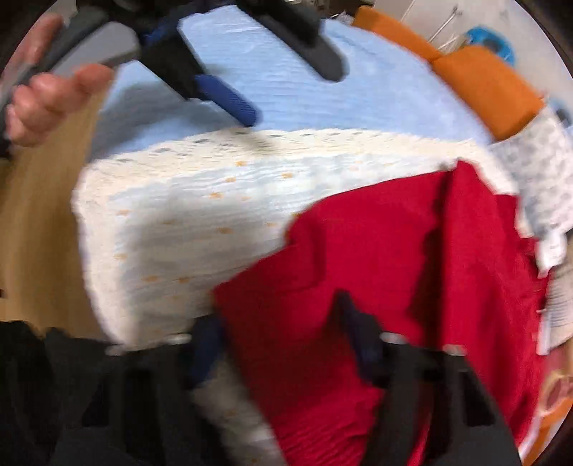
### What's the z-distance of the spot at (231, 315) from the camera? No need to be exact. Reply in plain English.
I'd estimate 98 mm.

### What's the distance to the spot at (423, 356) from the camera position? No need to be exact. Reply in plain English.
Roughly 61 mm.

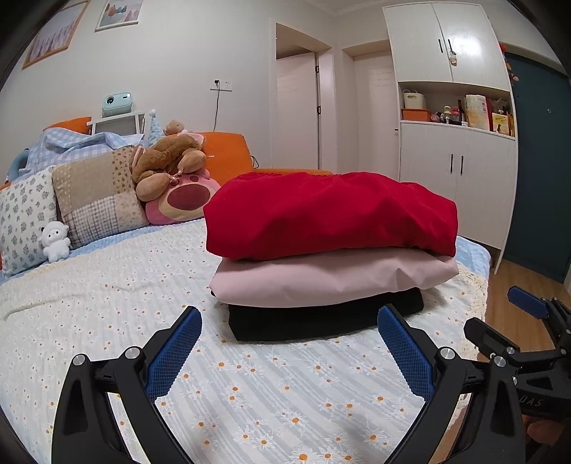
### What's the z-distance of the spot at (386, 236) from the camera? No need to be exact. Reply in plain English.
I'd estimate 215 mm.

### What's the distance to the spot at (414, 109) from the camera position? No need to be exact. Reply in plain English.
Roughly 1226 mm.

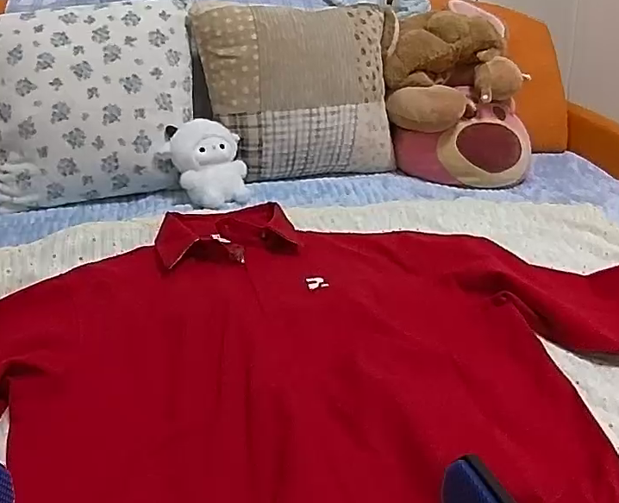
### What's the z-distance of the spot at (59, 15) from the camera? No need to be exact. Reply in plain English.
I'd estimate 838 mm.

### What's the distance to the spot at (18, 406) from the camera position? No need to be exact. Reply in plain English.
Roughly 448 mm.

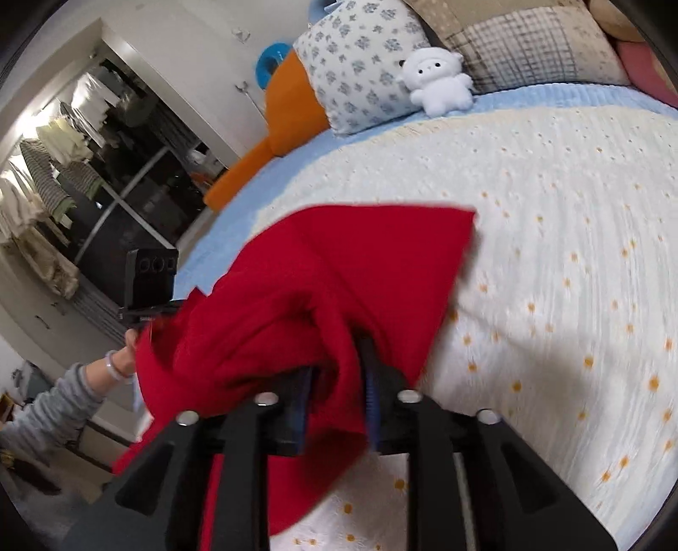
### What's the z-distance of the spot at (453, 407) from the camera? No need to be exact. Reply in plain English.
I'd estimate 107 mm.

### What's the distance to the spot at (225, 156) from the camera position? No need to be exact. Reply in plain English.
Roughly 1362 mm.

